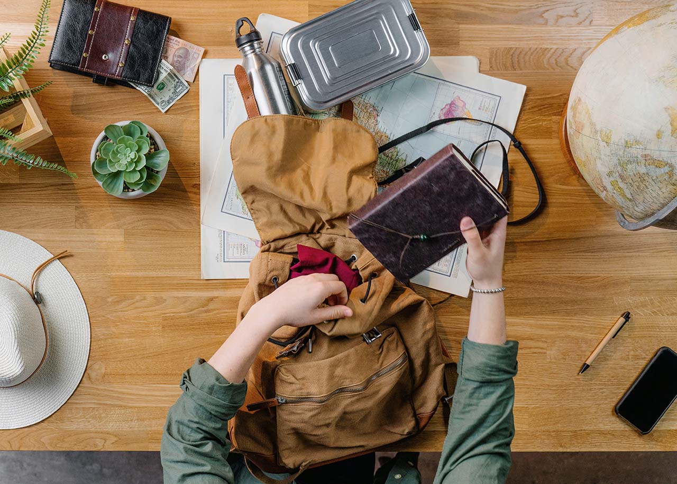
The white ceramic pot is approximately 5.0 inches in width.
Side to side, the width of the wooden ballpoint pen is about 0.4 inches.
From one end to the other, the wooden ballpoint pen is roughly 5.3 inches.
